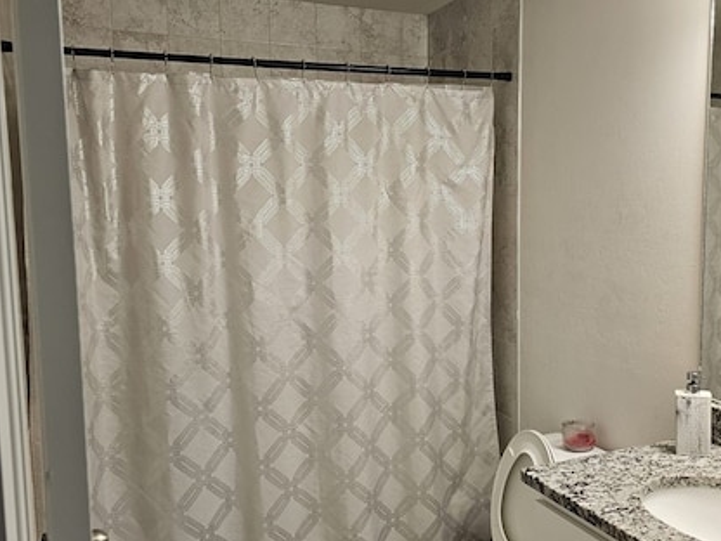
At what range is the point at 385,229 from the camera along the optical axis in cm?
257

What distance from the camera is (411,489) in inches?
106

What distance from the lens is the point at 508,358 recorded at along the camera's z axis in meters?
2.78

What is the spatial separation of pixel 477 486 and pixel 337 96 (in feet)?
4.91

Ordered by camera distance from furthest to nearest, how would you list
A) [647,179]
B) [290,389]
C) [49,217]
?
[290,389] → [647,179] → [49,217]

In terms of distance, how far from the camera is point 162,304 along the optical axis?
2339 mm

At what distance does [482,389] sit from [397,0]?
5.23ft

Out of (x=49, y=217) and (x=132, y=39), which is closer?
(x=49, y=217)

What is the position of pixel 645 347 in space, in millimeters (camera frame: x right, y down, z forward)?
(817, 221, 2094)

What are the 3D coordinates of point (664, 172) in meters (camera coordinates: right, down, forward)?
(0.83, -0.27, 2.00)

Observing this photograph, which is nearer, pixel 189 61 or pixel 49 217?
pixel 49 217

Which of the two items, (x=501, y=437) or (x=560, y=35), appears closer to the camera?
(x=560, y=35)

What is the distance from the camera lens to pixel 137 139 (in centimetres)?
229

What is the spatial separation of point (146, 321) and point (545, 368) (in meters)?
1.32

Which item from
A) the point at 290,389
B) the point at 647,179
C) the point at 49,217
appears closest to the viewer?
the point at 49,217

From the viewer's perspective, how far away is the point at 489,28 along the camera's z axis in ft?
9.12

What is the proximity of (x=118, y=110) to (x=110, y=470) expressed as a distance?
3.55ft

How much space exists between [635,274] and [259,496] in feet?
4.55

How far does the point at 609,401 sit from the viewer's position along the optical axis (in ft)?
7.34

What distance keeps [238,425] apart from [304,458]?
25 cm

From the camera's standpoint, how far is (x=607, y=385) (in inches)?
88.2

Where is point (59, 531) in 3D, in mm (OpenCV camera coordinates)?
(-305, 266, 790)

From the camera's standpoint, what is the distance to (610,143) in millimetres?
2178
